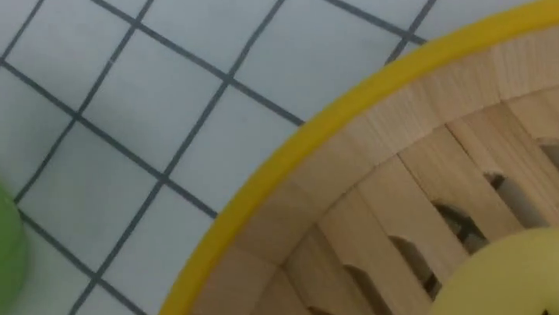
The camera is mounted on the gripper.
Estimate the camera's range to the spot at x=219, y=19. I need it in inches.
10.1 inches.
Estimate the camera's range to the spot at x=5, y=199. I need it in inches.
9.0 inches.
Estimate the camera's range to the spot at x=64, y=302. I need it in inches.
9.6 inches.
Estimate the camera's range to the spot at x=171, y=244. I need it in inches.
9.2 inches.
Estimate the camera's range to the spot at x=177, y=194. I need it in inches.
9.5 inches.
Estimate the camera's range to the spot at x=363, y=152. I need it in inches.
6.8 inches.
